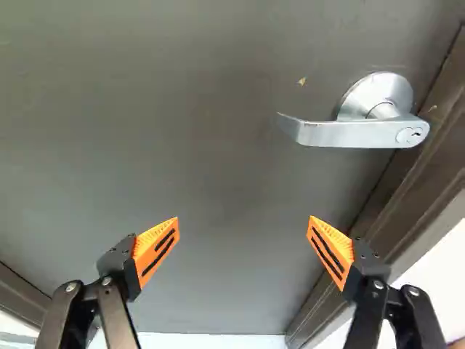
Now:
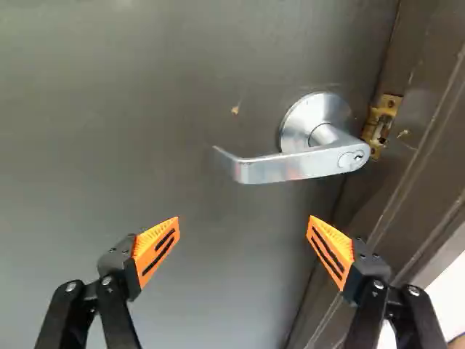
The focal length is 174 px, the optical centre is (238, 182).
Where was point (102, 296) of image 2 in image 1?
on the gripper
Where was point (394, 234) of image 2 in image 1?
[413, 195]
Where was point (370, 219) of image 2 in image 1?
[394, 183]
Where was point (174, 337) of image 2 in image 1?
[207, 270]
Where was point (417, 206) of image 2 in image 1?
[437, 169]
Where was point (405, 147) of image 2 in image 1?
[434, 119]
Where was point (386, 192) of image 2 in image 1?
[412, 158]
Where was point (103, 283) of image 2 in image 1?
on the gripper
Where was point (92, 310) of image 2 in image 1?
on the gripper
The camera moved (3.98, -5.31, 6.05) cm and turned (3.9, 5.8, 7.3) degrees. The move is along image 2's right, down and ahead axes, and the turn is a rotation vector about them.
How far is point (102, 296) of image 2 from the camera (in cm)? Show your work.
In image 1: it moves with the camera, so can't triangulate
Estimated depth ≈ 9.5 cm
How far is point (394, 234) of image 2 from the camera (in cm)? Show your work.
In image 1: (413, 195)
Lens distortion: small
With the camera's turn undone = (413, 195) rotated by (-3.9, -5.8, -7.3) degrees = (382, 186)
Parallax in y = 186 - 234 = -48 px
Pixels from centre = 186 - 182 = 4 px
Depth = (focal length × move down - pixels from centre × move ahead) / parallax = (174 × (-5.31) - 4 × 6.05) / (-48) = (-923.94 - 24.2) / (-48) = -948.14 / (-48) = 19.8 cm
